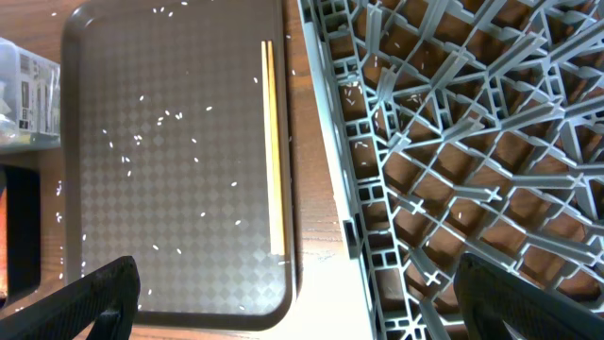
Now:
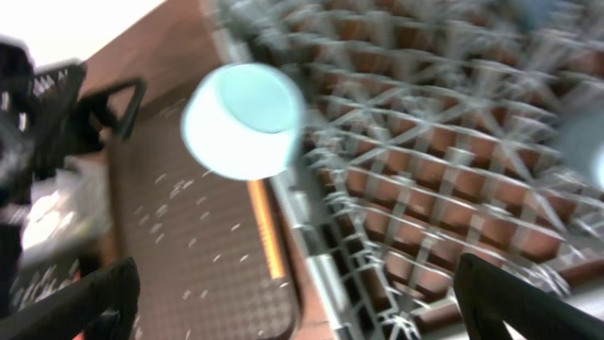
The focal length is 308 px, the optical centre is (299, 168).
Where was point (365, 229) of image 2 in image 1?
[394, 224]
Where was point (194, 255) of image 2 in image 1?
[173, 204]
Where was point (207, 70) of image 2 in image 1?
out of view
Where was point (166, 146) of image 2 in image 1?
[156, 57]
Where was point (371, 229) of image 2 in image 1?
[401, 227]
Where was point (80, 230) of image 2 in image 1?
[15, 142]
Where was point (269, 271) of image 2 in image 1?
[268, 244]
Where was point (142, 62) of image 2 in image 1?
out of view
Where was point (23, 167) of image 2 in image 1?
out of view
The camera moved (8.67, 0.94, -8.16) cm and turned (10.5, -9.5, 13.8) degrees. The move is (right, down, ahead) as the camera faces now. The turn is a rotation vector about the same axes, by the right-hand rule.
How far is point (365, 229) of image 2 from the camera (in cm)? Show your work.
Same point in image 1: (394, 224)
Lens distortion: small
With the camera's turn undone = (394, 224) rotated by (-10.5, 9.5, -13.8) degrees = (479, 257)
Shift in x = 479 - 365 = 114 px
Pixels from centre = 479 - 299 = 180 px
Depth = (focal length · move right - pixels from centre · move ahead) / shift = (308 · 8.67 - 180 · (-8.16)) / 114 = (2670.36 - (-1468.8)) / 114 = 4139.16 / 114 = 36.3 cm
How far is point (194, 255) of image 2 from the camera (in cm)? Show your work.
Same point in image 1: (173, 204)
Lens distortion: small
With the camera's turn undone = (173, 204) rotated by (-10.5, 9.5, -13.8) degrees = (243, 283)
Shift in x = 243 - 194 = 49 px
Pixels from centre = 243 - 299 = -56 px
Depth = (focal length · move right - pixels from centre · move ahead) / shift = (308 · 8.67 - (-56) · (-8.16)) / 49 = (2670.36 - 456.96) / 49 = 2213.4 / 49 = 45.2 cm
